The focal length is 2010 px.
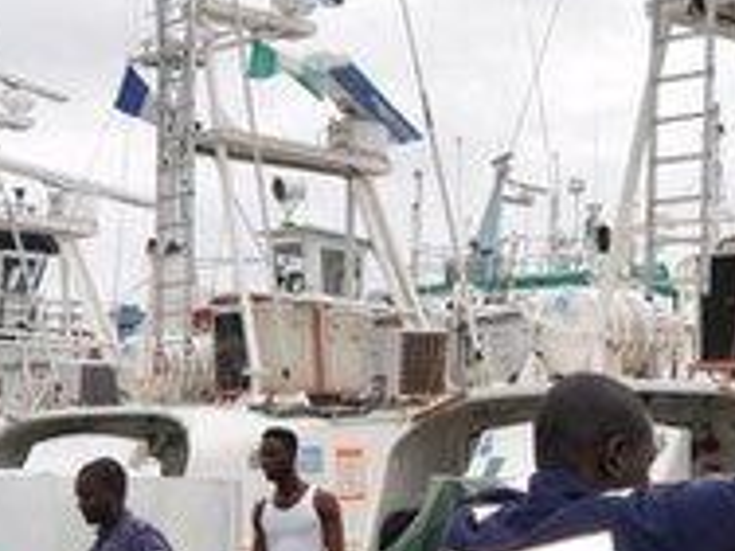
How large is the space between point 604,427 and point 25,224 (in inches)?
784

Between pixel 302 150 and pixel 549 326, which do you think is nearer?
pixel 549 326

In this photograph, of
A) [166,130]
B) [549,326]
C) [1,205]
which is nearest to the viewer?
[549,326]

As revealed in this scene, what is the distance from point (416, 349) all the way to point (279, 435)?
9.67m

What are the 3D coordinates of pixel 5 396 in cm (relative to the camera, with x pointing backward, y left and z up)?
(-2280, 411, -138)

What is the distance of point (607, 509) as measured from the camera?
340 cm

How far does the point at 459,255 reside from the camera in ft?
53.7

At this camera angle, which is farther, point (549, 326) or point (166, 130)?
point (166, 130)

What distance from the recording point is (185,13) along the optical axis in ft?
60.3

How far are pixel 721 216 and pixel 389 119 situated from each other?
21.1 feet

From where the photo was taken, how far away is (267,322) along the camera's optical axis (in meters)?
17.0

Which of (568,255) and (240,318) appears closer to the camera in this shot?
(240,318)

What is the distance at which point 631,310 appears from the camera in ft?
47.5

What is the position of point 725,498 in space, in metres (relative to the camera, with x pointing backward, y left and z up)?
(-3.31, -0.59, -0.37)

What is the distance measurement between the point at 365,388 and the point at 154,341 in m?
2.06

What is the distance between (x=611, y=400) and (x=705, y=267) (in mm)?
9982

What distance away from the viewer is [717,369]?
12676 mm

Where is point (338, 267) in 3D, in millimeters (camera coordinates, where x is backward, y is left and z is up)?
(-26825, 390, 98)

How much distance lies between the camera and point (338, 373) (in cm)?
1775

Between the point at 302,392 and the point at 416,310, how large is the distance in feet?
8.77

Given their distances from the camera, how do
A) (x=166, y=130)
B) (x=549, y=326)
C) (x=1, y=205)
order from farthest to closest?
(x=1, y=205) → (x=166, y=130) → (x=549, y=326)

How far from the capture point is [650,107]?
13384 millimetres

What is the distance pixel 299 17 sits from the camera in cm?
1916
